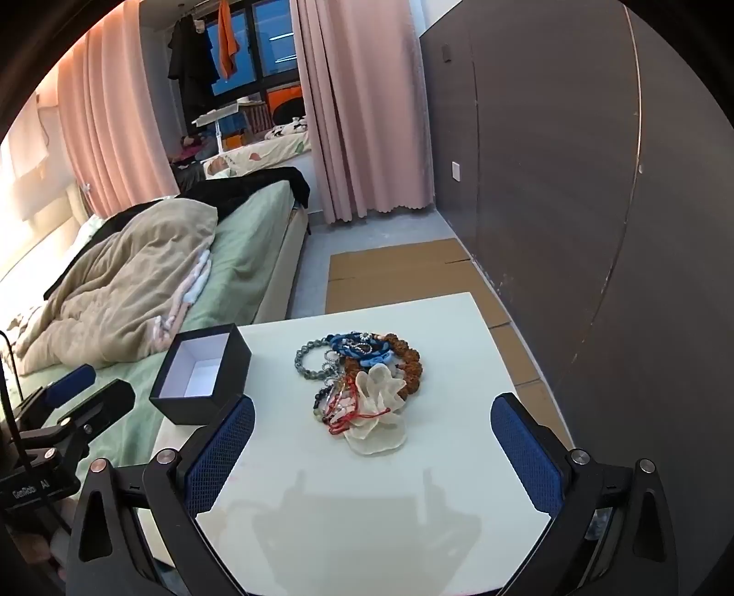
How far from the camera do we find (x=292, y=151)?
146.1 centimetres

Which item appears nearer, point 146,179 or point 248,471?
point 248,471

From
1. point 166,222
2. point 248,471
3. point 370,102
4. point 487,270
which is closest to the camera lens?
point 248,471

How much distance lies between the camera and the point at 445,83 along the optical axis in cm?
97.7

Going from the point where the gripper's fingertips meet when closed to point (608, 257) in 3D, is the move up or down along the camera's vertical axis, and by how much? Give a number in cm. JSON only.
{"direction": "up", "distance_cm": 15.4}

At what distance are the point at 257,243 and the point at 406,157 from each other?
3.591 feet

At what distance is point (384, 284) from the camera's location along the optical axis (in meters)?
1.199

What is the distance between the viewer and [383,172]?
1511 mm

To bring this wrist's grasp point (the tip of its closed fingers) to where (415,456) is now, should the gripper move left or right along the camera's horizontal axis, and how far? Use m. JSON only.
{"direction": "right", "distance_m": 0.040}

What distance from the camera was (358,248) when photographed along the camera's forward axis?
1.474m

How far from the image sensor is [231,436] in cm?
8.4

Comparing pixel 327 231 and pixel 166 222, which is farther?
pixel 327 231

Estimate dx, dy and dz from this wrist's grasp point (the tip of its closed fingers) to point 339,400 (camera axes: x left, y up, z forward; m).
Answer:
(0.035, -0.055, 0.164)

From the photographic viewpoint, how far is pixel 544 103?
1.460 ft

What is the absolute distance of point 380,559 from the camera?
0.547 ft

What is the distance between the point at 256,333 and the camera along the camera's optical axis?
0.398 meters

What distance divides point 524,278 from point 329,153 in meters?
1.216

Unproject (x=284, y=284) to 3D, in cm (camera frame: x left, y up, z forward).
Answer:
(32.0, 11.3, 100.4)

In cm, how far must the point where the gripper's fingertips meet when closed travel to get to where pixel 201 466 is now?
8.4

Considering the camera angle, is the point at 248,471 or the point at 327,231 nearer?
the point at 248,471

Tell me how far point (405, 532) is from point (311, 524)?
82 millimetres

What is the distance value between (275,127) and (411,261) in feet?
4.412

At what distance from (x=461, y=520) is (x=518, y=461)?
0.528ft

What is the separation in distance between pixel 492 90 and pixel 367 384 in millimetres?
977

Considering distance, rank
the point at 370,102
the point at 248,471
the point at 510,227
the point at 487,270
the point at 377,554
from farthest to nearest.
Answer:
the point at 370,102 > the point at 487,270 > the point at 510,227 > the point at 248,471 > the point at 377,554

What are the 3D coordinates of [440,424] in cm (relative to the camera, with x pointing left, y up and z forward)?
(-6.8, -10.6, 25.6)

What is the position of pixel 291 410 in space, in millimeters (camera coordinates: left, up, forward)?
(88, -105, 294)
